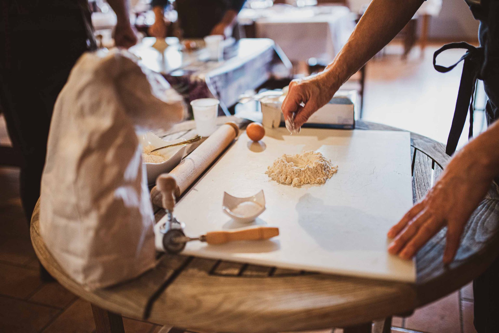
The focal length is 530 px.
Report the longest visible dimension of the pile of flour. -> 145 mm
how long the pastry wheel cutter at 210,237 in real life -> 184 mm
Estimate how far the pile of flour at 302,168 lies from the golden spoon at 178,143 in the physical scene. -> 270 mm
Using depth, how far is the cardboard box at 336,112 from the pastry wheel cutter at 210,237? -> 565 mm
